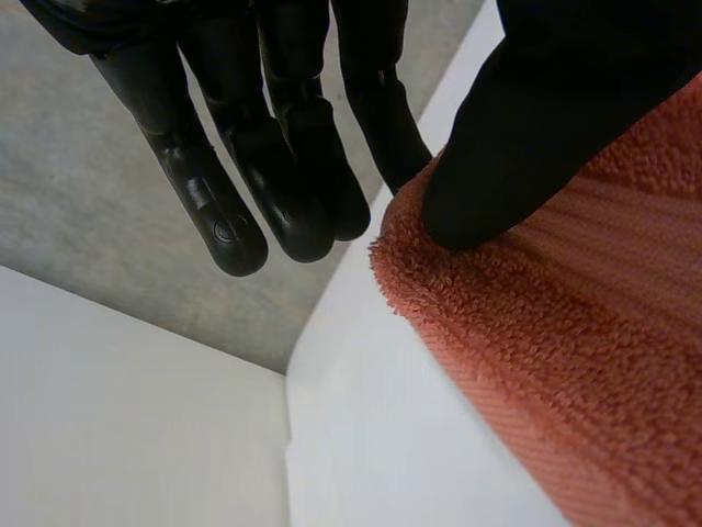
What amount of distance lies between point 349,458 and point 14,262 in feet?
1.504

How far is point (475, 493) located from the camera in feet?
0.691

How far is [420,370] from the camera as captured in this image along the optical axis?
294 mm

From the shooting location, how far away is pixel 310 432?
16.26 inches

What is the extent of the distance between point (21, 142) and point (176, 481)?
1.315ft

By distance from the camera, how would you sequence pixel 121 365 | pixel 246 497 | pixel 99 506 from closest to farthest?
1. pixel 99 506
2. pixel 246 497
3. pixel 121 365

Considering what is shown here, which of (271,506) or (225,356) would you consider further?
(225,356)

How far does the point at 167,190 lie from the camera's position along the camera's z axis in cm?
51.2

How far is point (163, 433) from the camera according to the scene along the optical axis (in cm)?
38.3

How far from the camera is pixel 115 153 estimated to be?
48.9 cm

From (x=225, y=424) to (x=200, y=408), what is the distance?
3.0 cm

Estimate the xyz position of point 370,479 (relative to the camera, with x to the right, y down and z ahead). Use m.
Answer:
(0.012, 0.142, 0.287)

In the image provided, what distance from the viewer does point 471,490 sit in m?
0.214

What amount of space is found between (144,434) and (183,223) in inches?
9.98

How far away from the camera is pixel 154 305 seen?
1.801 feet

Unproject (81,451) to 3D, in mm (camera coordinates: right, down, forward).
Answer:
(-206, 141, 325)

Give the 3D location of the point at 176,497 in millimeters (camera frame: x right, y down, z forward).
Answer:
(-136, 178, 329)

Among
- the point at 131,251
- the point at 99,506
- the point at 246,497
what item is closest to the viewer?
the point at 99,506

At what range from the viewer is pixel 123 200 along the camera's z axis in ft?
1.657

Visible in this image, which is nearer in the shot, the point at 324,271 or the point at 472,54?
the point at 472,54

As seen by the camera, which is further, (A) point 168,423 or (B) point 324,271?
(B) point 324,271

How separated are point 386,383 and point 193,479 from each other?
18.1 centimetres

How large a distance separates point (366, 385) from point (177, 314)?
1.037 ft
